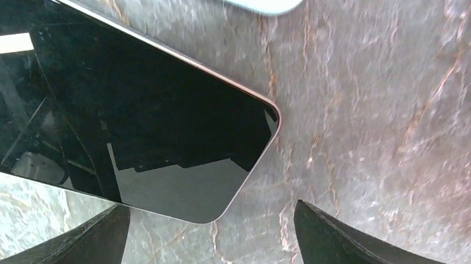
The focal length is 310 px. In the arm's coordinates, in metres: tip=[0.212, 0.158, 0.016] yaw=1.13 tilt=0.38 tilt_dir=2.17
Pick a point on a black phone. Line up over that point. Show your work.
Black phone: pixel (57, 100)
Where the gripper would land: (208, 201)
Error right in the image ≈ -0.056 m
Error up in the image ≈ 0.057 m
Image right, in the arm's axes = (cos(yaw), sin(yaw)) = (cos(1.13), sin(1.13)) = (0.427, 0.904)
Image up, in the arm's axes = (-sin(yaw), cos(yaw)) = (-0.904, 0.427)
Move = error right × image right + error up × image up = -0.056 × (0.427, 0.904) + 0.057 × (-0.904, 0.427) = (-0.075, -0.026) m
Goal = tip + move = (0.212, 0.158) + (-0.075, -0.026) = (0.137, 0.132) m
Length of the move = √((-0.075)² + (-0.026)²) = 0.079 m
Lined up already (within 0.02 m)? 0.079 ≥ 0.02, so no
